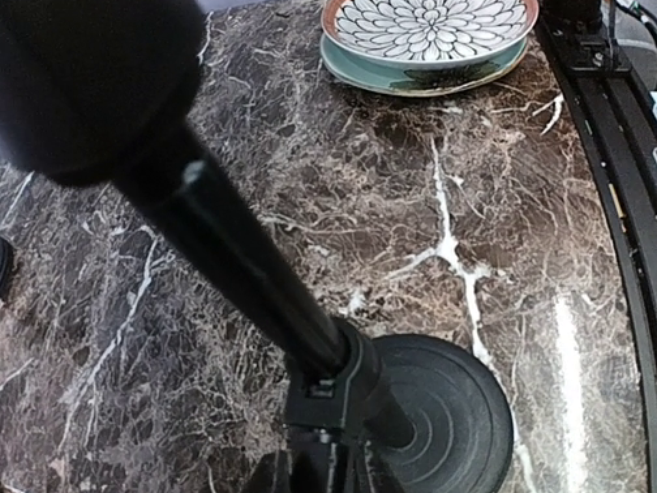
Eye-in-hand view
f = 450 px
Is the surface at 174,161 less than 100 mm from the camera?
yes
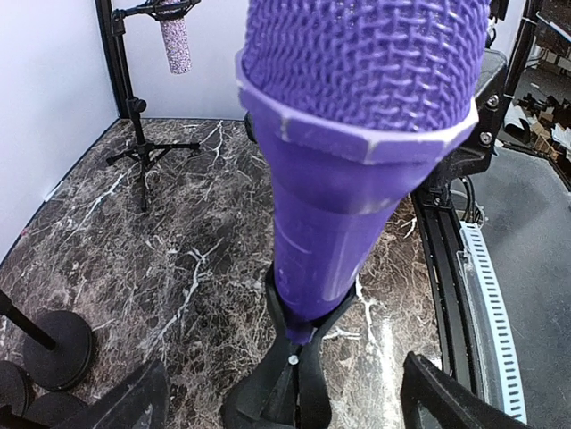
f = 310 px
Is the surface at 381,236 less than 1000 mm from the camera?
yes
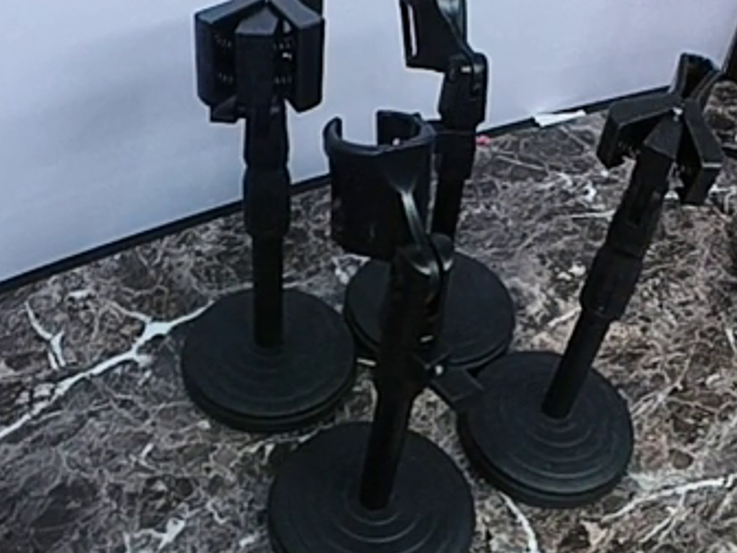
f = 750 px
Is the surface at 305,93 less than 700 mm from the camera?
yes
